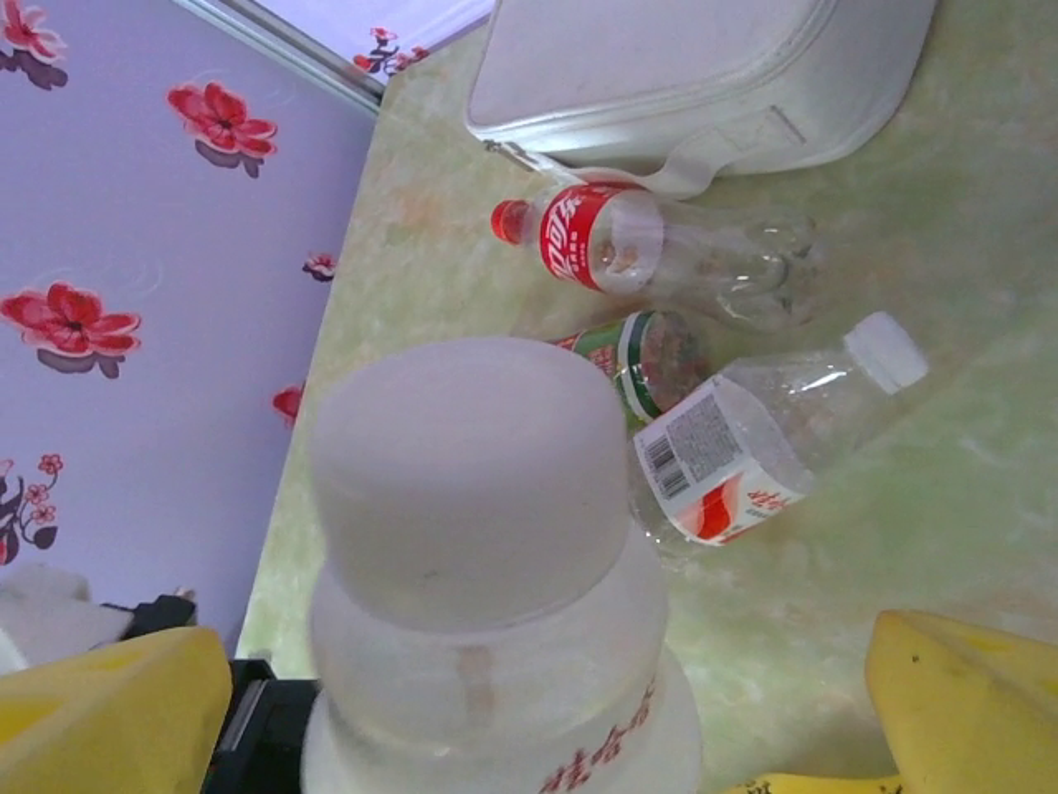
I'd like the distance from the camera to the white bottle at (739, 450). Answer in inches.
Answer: About 10.6 in
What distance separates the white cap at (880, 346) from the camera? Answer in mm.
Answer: About 254 mm
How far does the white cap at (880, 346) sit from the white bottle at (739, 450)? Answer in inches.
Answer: About 2.7 in
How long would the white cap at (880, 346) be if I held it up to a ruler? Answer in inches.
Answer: About 1.2 in
